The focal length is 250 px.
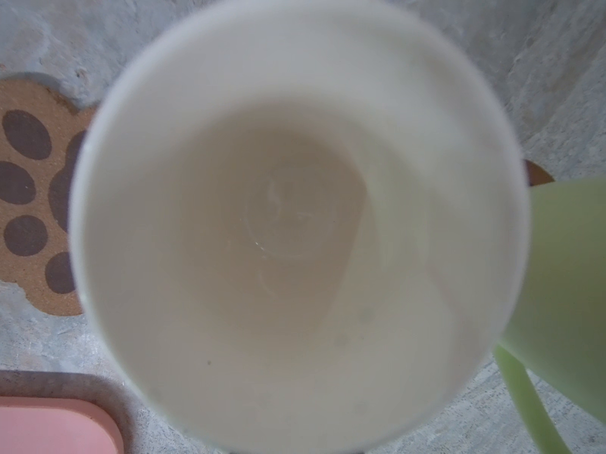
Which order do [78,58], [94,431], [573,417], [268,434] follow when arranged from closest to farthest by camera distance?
[268,434] < [78,58] < [94,431] < [573,417]

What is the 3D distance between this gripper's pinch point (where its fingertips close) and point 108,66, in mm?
174

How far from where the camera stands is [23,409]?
0.151 metres

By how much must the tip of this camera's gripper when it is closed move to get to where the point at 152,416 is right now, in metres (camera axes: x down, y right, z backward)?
(0.067, -0.101, -0.074)

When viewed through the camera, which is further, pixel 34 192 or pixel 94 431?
pixel 94 431

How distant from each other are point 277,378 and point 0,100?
0.188 meters

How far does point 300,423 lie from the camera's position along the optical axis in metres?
0.066

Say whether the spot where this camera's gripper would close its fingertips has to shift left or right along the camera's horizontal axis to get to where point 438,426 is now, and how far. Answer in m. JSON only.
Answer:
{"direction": "right", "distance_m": 0.107}

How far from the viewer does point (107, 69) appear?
0.136 m

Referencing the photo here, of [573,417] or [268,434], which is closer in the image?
[268,434]

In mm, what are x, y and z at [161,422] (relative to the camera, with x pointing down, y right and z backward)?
(128, -100, -167)

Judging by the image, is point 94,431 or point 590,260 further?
point 94,431

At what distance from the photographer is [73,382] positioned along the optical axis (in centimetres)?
15.7

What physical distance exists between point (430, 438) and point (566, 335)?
167 millimetres

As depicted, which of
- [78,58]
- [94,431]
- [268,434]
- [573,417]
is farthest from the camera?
[573,417]

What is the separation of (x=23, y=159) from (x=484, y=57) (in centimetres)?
26.3

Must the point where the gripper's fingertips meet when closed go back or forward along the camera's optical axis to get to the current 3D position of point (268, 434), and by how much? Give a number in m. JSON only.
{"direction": "back", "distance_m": 0.031}

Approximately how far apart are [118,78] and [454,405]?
0.297 m

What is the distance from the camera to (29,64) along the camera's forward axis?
5.24 inches

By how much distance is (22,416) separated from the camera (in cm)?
15.5

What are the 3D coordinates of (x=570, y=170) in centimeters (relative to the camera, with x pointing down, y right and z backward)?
(-3.3, 16.9, -17.1)

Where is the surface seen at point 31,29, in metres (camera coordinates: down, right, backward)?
(-0.095, -0.141, -0.131)

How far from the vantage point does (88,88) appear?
137 millimetres

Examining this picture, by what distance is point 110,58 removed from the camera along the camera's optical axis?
135 mm

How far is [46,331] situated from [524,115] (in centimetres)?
32.0

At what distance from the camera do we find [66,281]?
0.144 m

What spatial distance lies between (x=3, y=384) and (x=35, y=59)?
0.188 meters
